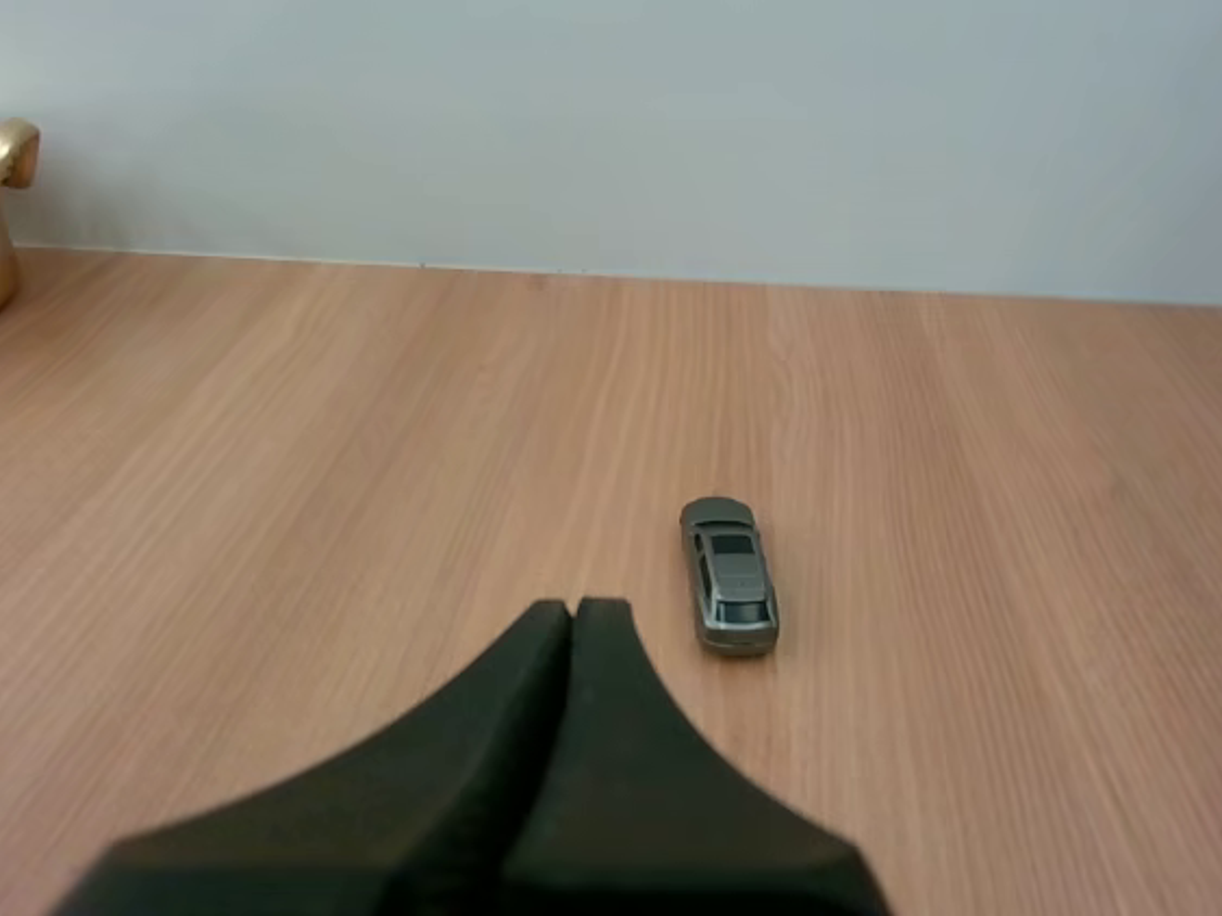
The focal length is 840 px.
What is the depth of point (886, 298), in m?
0.472
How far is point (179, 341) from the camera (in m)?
0.421
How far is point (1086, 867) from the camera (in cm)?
21.9
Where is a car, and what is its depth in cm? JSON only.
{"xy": [728, 574], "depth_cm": 27.2}
